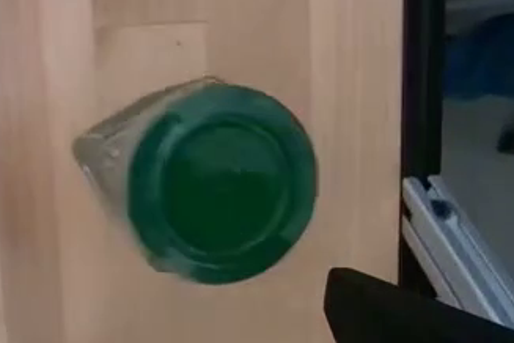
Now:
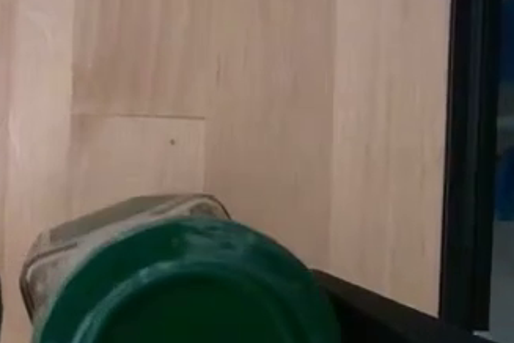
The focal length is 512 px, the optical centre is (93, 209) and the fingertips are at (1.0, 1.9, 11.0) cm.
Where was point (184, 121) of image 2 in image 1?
[187, 26]
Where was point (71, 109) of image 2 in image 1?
[92, 25]
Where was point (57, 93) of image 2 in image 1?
[79, 13]
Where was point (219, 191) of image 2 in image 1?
[219, 79]
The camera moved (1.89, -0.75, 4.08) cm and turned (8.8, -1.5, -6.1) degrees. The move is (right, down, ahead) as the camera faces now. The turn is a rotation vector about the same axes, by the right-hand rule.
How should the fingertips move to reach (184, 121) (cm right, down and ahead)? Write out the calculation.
Same point in image 1: (187, 26)
Lens distortion: small
With the camera's turn undone = (187, 26) rotated by (-8.8, 1.5, 6.1) degrees = (211, 121)
Shift in x = 211 - 184 = 27 px
Pixels from centre = 211 - 93 = 118 px
Depth = (focal length · move right - pixels from centre · move ahead) / shift = (512 · 1.89 - 118 · 4.08) / 27 = (967.68 - 481.44) / 27 = 486.24 / 27 = 18.0 cm
Right of the camera = (x - centre x) · depth / focal length = (184 - 93) · 18.0 / 512 = 3.2 cm
Down from the camera = (y - centre y) · depth / focal length = (121 - 209) · 18.0 / 512 = -3.1 cm
Offset = (right, down, depth) - fingertips = (3.2, -3.1, 18.0) - (1.0, 1.9, 11.0) = (2.2, -5.0, 7.0) cm
Is that point where the fingertips would close? no
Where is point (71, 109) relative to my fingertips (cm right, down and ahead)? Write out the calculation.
Same point in image 1: (92, 25)
Lens distortion: small
With the camera's turn undone = (92, 25) rotated by (-8.8, 1.5, 6.1) degrees = (120, 111)
Shift in x = 120 - 71 = 49 px
Pixels from centre = 120 - 93 = 27 px
Depth = (focal length · move right - pixels from centre · move ahead) / shift = (512 · 1.89 - 27 · 4.08) / 49 = (967.68 - 110.16) / 49 = 857.52 / 49 = 17.5 cm
Right of the camera = (x - centre x) · depth / focal length = (71 - 93) · 17.5 / 512 = -0.8 cm
Down from the camera = (y - centre y) · depth / focal length = (109 - 209) · 17.5 / 512 = -3.4 cm
Offset = (right, down, depth) - fingertips = (-0.8, -3.4, 17.5) - (1.0, 1.9, 11.0) = (-1.8, -5.3, 6.5) cm
Is that point where the fingertips would close? no
